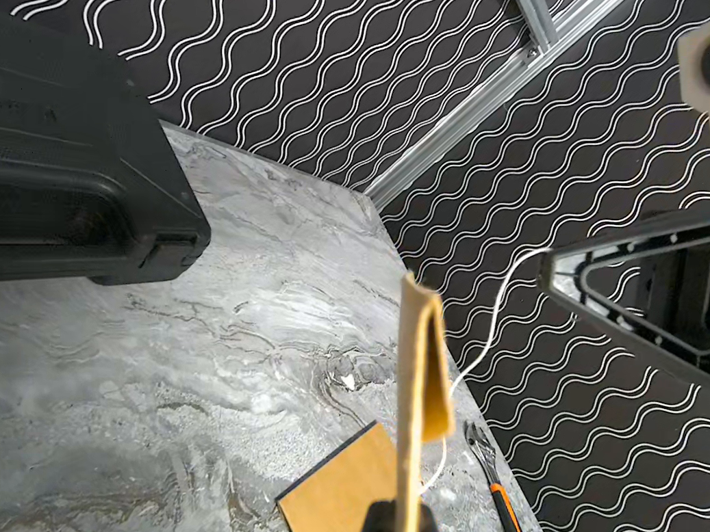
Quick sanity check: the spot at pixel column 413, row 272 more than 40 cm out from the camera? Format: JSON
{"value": true}

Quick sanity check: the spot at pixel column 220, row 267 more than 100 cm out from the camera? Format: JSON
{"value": false}

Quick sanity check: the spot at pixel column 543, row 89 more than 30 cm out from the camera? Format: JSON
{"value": true}

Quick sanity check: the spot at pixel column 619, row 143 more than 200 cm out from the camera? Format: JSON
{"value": false}

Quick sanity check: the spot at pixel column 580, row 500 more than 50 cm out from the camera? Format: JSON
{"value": true}

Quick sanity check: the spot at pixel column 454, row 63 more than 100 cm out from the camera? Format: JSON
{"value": false}

